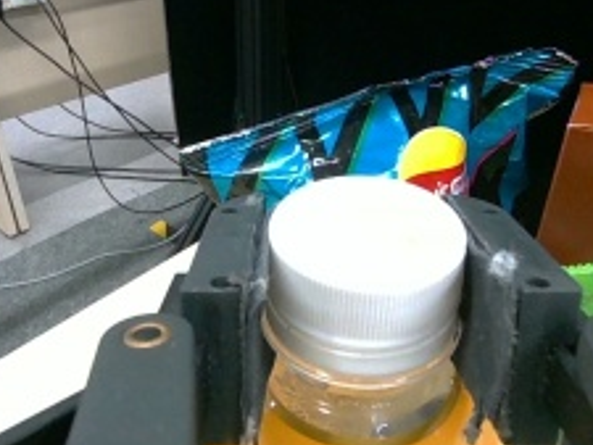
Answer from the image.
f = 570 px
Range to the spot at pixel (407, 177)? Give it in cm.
The depth is 21.2 cm.
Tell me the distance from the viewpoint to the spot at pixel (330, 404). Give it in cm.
7.7 cm.
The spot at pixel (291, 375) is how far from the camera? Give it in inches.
I'd say 3.1 in.
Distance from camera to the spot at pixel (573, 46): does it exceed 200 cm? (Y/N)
N
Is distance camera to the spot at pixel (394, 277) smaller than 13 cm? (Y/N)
Y
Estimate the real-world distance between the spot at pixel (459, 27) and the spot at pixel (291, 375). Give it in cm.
106.7 cm or so.
